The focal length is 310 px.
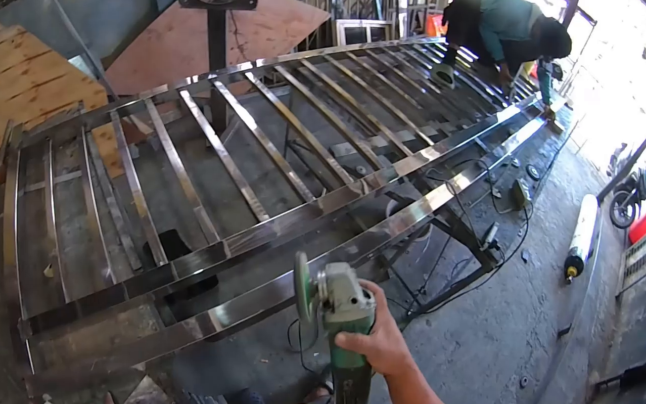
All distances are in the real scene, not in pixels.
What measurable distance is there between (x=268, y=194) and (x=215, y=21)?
93.5 centimetres

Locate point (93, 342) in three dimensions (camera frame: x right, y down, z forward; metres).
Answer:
(-0.481, 0.318, 0.491)

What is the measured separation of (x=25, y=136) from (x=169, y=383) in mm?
981

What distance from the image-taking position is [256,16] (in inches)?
70.36

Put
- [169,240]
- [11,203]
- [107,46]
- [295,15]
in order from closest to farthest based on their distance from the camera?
[11,203], [169,240], [107,46], [295,15]

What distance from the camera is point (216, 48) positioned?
1.34 m

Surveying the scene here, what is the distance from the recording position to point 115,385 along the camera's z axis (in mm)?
448

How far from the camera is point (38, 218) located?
1.951ft

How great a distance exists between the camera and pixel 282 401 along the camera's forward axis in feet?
3.44

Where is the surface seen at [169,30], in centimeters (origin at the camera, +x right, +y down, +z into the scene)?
(-82.7, -100.6, 144.0)

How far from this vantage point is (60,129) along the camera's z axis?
79.9cm

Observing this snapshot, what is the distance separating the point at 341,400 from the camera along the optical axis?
41.9cm

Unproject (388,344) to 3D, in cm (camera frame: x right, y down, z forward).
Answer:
(9.7, 18.9, 38.6)

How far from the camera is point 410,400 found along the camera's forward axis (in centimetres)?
37.5

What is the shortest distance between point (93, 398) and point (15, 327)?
9.62 inches

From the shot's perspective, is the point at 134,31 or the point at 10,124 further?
the point at 134,31

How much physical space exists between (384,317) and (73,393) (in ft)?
2.12

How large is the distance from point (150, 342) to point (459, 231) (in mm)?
970

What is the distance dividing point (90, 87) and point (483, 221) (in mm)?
1981

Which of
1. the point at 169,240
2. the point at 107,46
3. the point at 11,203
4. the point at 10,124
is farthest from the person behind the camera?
the point at 107,46

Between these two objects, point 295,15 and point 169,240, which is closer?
point 169,240

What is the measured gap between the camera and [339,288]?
0.40 m
